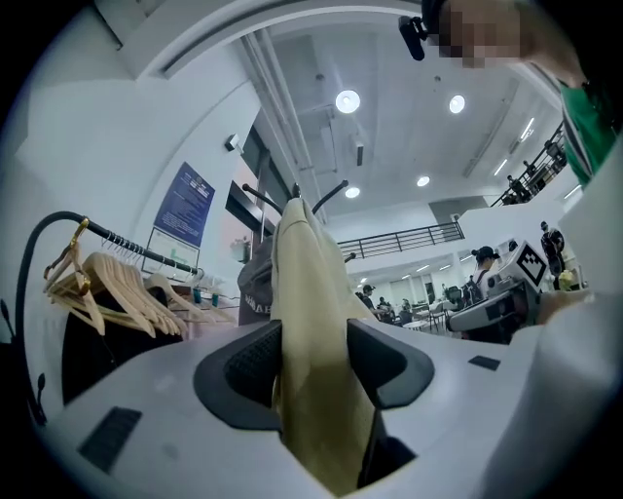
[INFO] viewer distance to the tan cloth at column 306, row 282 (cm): 10.4
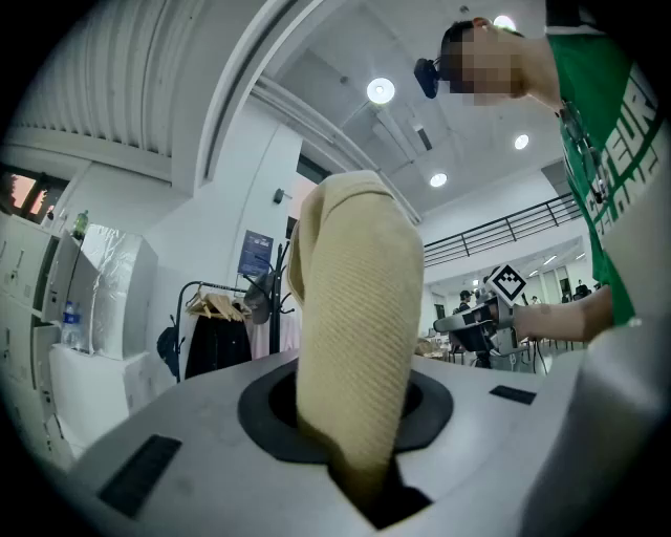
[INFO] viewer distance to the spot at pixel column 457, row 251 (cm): 446.1
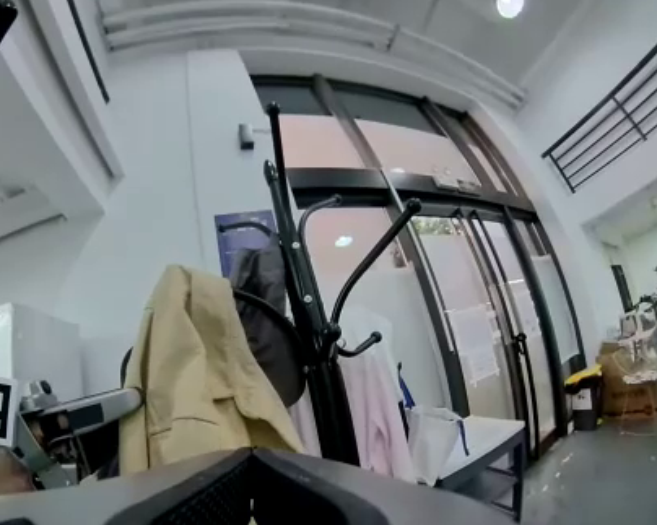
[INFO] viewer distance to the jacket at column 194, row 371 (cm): 21.4
